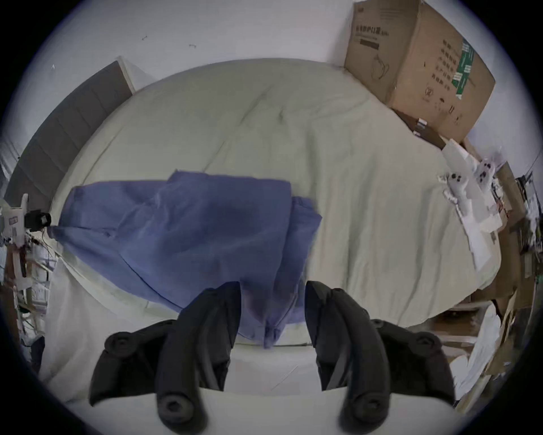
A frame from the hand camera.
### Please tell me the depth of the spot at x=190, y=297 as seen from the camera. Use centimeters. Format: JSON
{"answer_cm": 16.4}

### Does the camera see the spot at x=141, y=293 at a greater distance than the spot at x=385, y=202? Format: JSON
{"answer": false}

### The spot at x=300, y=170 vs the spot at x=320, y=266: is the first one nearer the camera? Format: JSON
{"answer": false}

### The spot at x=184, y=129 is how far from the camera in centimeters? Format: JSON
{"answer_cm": 28.5}

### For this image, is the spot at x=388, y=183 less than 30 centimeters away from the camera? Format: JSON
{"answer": true}

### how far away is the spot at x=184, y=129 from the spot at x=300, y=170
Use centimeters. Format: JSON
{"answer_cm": 27.0}

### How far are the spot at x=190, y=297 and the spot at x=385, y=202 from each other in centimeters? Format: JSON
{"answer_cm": 29.8}

